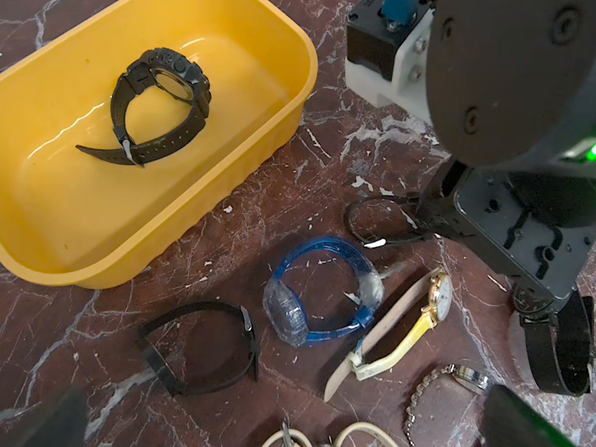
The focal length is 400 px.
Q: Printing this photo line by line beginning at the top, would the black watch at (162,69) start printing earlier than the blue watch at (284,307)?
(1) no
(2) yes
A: (2) yes
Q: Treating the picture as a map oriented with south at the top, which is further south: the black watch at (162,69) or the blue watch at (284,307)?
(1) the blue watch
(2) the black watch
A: (2) the black watch
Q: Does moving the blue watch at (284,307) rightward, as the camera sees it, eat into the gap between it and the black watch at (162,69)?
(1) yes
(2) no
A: (2) no
